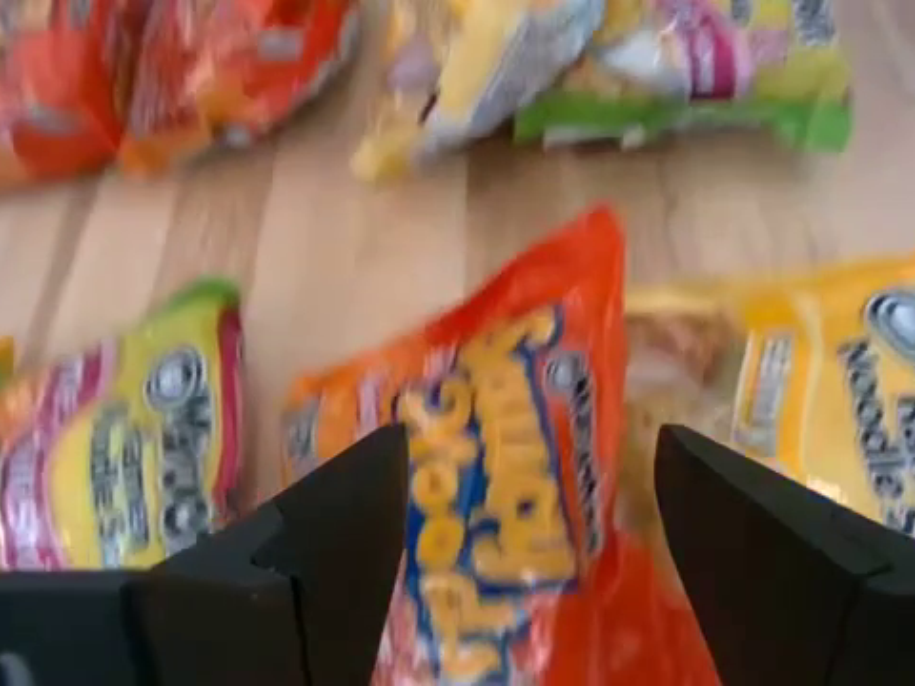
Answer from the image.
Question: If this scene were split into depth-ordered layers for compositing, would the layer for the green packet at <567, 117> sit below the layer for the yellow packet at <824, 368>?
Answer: yes

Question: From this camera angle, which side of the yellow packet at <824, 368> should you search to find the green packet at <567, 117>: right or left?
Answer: left

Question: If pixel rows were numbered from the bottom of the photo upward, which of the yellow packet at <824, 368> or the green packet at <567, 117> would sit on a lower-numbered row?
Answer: the yellow packet

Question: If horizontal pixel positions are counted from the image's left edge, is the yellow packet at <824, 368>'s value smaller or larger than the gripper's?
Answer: larger

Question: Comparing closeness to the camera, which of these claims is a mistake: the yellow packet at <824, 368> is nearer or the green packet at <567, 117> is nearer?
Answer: the green packet is nearer

